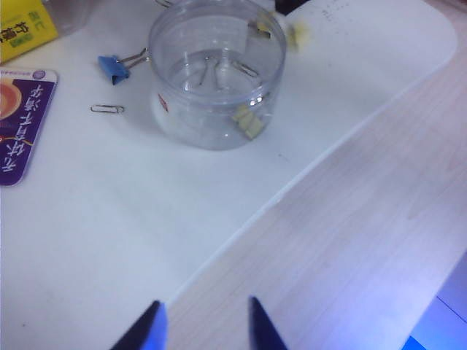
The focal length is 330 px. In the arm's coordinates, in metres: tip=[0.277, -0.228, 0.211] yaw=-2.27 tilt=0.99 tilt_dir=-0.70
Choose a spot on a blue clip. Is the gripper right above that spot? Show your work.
Blue clip: pixel (112, 68)
Going straight down, the gripper lands at: (221, 336)
Gap right in the image ~ -0.104 m
Gap up in the image ~ 0.206 m
Image right, in the arm's axes = (cos(yaw), sin(yaw)) = (cos(-2.27), sin(-2.27)) = (-0.644, -0.765)
Image up, in the arm's axes = (-sin(yaw), cos(yaw)) = (0.765, -0.644)
Move = gap right * image right + gap up * image up = -0.104 * (-0.644, -0.765) + 0.206 * (0.765, -0.644) = (0.225, -0.053) m
Target = tip + move = (0.277, -0.228) + (0.225, -0.053) = (0.502, -0.281) m
Length of the move = sqrt(0.225**2 + (-0.053)**2) = 0.231 m
Lined up (within 0.02 m)? 0.231 >= 0.02, so no
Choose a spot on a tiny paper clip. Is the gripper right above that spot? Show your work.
Tiny paper clip: pixel (108, 109)
Going straight down, the gripper lands at: (221, 336)
Gap right in the image ~ -0.104 m
Gap up in the image ~ 0.170 m
Image right, in the arm's axes = (cos(yaw), sin(yaw)) = (cos(-2.27), sin(-2.27)) = (-0.644, -0.765)
Image up, in the arm's axes = (-sin(yaw), cos(yaw)) = (0.765, -0.644)
Move = gap right * image right + gap up * image up = -0.104 * (-0.644, -0.765) + 0.170 * (0.765, -0.644) = (0.197, -0.030) m
Target = tip + move = (0.277, -0.228) + (0.197, -0.030) = (0.474, -0.258) m
Length of the move = sqrt(0.197**2 + (-0.030)**2) = 0.199 m
Lined up (within 0.02 m)? 0.199 >= 0.02, so no
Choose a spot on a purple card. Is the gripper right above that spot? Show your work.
Purple card: pixel (22, 119)
Going straight down, the gripper lands at: (221, 336)
Gap right in the image ~ -0.167 m
Gap up in the image ~ 0.152 m
Image right, in the arm's axes = (cos(yaw), sin(yaw)) = (cos(-2.27), sin(-2.27)) = (-0.644, -0.765)
Image up, in the arm's axes = (-sin(yaw), cos(yaw)) = (0.765, -0.644)
Move = gap right * image right + gap up * image up = -0.167 * (-0.644, -0.765) + 0.152 * (0.765, -0.644) = (0.224, 0.030) m
Target = tip + move = (0.277, -0.228) + (0.224, 0.030) = (0.501, -0.198) m
Length of the move = sqrt(0.224**2 + 0.030**2) = 0.226 m
Lined up (within 0.02 m)? 0.226 >= 0.02, so no
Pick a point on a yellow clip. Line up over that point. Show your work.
Yellow clip: pixel (248, 121)
Going straight down, the gripper lands at: (221, 336)
Gap right in the image ~ 0.017 m
Gap up in the image ~ 0.167 m
Image right, in the arm's axes = (cos(yaw), sin(yaw)) = (cos(-2.27), sin(-2.27)) = (-0.644, -0.765)
Image up, in the arm's axes = (-sin(yaw), cos(yaw)) = (0.765, -0.644)
Move = gap right * image right + gap up * image up = 0.017 * (-0.644, -0.765) + 0.167 * (0.765, -0.644) = (0.117, -0.121) m
Target = tip + move = (0.277, -0.228) + (0.117, -0.121) = (0.394, -0.349) m
Length of the move = sqrt(0.117**2 + (-0.121)**2) = 0.168 m
Lined up before the move (within 0.02 m)? 0.168 >= 0.02, so no
